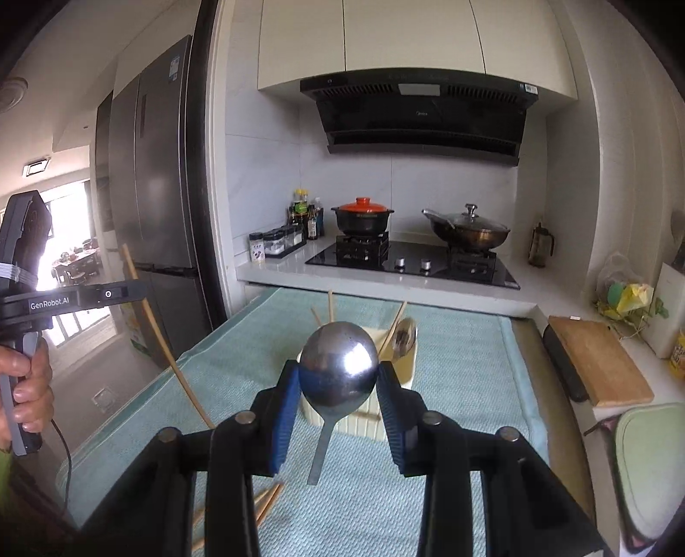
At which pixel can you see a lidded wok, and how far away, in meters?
(468, 232), 0.798 meters

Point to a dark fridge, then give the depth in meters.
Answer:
(148,179), 0.894 meters

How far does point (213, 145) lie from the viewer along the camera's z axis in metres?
0.726

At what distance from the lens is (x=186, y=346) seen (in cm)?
117.2

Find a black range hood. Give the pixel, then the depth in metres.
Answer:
(422, 117), 0.908 metres

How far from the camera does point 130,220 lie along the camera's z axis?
1.039 meters

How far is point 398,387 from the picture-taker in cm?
9.5

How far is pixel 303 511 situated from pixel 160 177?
47.13 inches

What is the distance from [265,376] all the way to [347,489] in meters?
0.284

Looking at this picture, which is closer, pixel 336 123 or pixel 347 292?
pixel 347 292

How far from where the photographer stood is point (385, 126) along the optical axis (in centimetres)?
98.7

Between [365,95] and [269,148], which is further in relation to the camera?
[269,148]

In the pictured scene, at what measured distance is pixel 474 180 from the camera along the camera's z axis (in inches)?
42.03

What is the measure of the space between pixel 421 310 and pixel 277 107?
1.067 m

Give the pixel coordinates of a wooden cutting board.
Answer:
[597,361]

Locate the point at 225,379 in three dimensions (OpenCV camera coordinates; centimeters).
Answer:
(-23.7, 20.2, 47.1)

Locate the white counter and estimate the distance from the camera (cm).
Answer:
(277, 267), 91.6 cm

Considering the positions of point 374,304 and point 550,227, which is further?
point 550,227

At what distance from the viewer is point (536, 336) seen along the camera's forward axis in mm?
576

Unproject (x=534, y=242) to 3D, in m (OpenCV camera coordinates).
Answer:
(0.867, -0.177, 0.963)

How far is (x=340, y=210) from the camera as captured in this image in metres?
1.007

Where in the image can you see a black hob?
[413, 264]
